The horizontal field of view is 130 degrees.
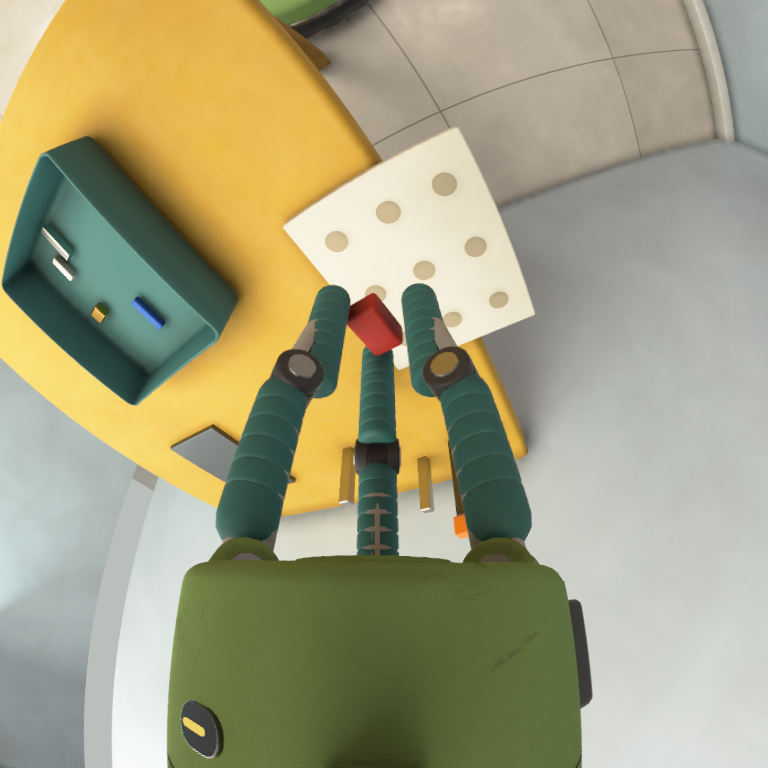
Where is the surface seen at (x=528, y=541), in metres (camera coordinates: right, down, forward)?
(0.183, 0.199, 0.368)

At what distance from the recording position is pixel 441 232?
0.21 metres

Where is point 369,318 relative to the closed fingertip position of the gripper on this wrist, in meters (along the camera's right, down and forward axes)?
(-0.002, -0.005, -0.005)

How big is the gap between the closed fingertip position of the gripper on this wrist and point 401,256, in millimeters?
115

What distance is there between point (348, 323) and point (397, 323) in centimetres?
2.1

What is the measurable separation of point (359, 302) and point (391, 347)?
22mm

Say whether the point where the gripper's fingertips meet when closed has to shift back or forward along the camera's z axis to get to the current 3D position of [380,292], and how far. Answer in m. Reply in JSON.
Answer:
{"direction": "forward", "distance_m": 0.112}

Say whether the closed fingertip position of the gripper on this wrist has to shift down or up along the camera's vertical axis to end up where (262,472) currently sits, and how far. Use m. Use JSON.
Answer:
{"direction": "down", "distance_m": 0.037}

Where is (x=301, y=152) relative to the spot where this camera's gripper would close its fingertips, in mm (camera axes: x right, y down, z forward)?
(-49, -126, 43)

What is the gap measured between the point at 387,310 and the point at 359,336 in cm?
1.5

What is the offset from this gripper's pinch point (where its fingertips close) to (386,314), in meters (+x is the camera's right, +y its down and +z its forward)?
(0.004, -0.008, -0.001)

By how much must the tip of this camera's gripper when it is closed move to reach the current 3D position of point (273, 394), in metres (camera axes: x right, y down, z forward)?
(-0.025, 0.022, -0.048)

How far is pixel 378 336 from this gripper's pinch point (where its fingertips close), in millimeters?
1

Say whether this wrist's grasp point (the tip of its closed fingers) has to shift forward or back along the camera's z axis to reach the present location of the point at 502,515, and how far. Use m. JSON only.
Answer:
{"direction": "back", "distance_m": 0.071}

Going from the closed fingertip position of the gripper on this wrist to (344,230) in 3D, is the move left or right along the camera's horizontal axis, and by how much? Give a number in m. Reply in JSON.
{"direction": "left", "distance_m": 0.023}

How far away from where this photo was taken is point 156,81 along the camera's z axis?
0.12 m

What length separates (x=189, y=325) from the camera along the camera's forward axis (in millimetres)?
268

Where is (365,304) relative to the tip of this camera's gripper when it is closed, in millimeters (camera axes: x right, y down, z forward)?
(-4, -11, -4)

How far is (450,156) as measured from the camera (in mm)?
167

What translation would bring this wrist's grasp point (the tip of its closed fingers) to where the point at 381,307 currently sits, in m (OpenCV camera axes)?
(0.002, -0.010, -0.003)
